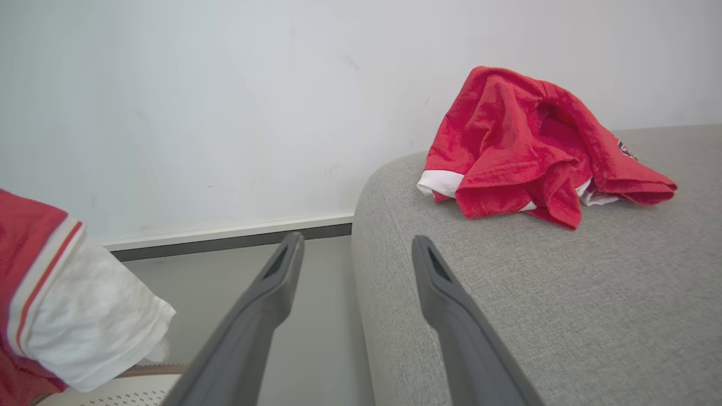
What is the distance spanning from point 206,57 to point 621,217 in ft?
2.111

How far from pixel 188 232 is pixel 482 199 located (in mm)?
733

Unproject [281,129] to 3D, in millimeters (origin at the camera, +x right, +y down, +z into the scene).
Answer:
(-167, -203, 588)

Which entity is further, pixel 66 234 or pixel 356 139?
pixel 356 139

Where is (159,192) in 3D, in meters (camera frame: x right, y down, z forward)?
(-0.470, -0.074, 0.639)

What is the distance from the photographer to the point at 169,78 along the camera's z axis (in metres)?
0.505

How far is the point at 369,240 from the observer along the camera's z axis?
1.099ft

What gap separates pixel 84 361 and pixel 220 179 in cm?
48.6

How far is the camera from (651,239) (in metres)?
0.200

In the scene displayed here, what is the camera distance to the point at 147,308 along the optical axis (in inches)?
9.95

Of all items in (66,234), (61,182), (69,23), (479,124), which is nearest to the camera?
(66,234)

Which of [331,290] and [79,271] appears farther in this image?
[331,290]

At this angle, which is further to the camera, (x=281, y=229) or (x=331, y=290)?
(x=281, y=229)

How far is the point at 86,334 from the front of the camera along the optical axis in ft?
0.694

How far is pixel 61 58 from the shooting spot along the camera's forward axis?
0.457 m

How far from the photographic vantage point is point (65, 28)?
0.434 meters

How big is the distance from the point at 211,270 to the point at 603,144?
2.559 feet

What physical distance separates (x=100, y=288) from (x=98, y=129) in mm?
512

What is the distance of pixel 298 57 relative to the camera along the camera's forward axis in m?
0.513

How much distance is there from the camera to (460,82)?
0.573 meters

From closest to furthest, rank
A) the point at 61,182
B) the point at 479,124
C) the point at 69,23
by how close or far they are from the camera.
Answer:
the point at 479,124 < the point at 69,23 < the point at 61,182

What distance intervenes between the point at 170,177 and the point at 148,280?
0.899 ft

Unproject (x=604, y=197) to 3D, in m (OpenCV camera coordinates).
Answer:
(0.218, -0.024, 0.236)
